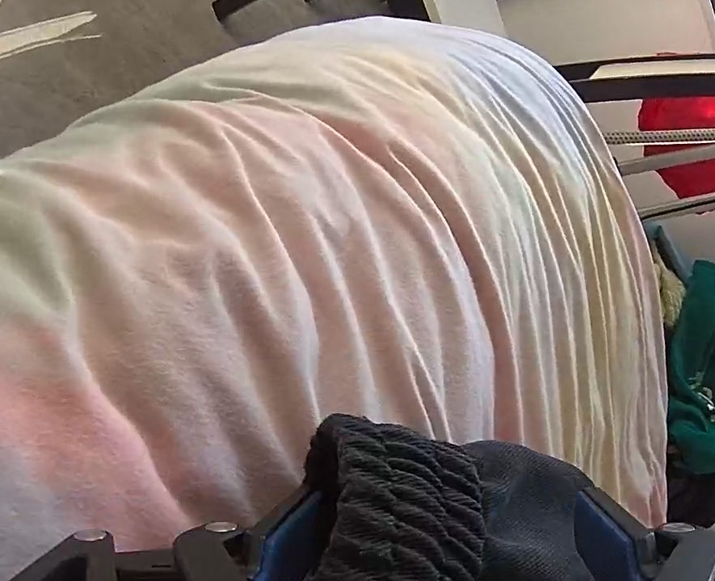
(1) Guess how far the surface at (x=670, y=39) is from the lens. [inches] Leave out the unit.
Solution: 56.6
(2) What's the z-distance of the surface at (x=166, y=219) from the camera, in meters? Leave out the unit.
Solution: 0.190
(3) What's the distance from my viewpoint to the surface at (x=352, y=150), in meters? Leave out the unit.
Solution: 0.272
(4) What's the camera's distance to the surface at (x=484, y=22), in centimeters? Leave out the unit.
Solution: 111.2
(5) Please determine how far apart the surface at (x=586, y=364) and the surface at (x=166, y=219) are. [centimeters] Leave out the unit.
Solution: 33.3
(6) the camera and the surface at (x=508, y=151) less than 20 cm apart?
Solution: No
